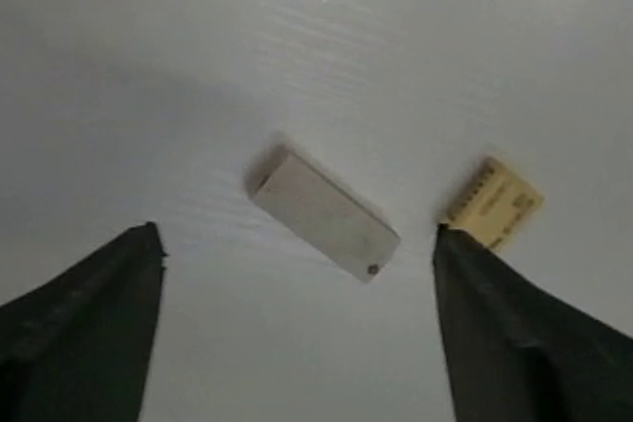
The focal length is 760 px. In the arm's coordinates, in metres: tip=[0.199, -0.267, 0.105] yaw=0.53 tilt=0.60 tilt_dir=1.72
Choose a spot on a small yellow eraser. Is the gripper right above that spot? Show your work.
Small yellow eraser: at (499, 199)
Going straight down, the gripper lands at: (224, 109)
Gap right in the image ≈ 0.094 m
Gap up in the image ≈ -0.037 m
Image right, in the arm's axes = (cos(yaw), sin(yaw)) = (cos(0.53), sin(0.53)) = (0.863, 0.506)
Image up, in the arm's axes = (-sin(yaw), cos(yaw)) = (-0.506, 0.863)
Move = gap right * image right + gap up * image up = 0.094 * (0.863, 0.506) + (-0.037) * (-0.506, 0.863) = (0.100, 0.016) m
Goal = tip + move = (0.199, -0.267) + (0.100, 0.016) = (0.299, -0.251) m
Distance to move = sqrt(0.100^2 + 0.016^2) = 0.101 m
Lined up (within 0.02 m)? 0.101 >= 0.02, so no
